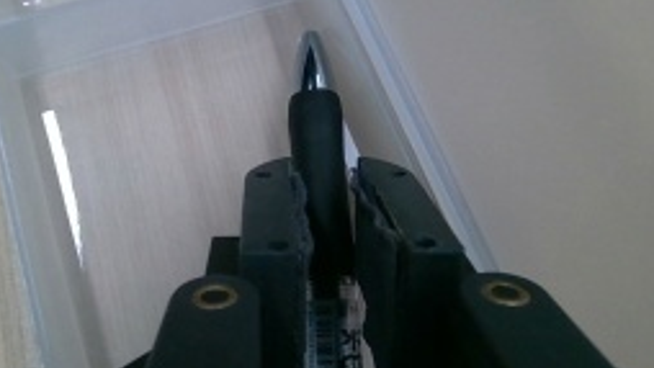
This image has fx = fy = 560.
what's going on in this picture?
a black gripper is holding a pen with a shiny silver tip over a clear plastic container.
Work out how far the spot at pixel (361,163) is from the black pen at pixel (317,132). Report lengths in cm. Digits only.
0.9
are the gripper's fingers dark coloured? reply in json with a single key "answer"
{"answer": "yes"}
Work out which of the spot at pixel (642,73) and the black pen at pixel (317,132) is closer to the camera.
black pen at pixel (317,132)
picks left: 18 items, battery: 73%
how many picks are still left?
18 items
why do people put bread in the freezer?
freezing it keeps it from going stale or mouldy for much longer.
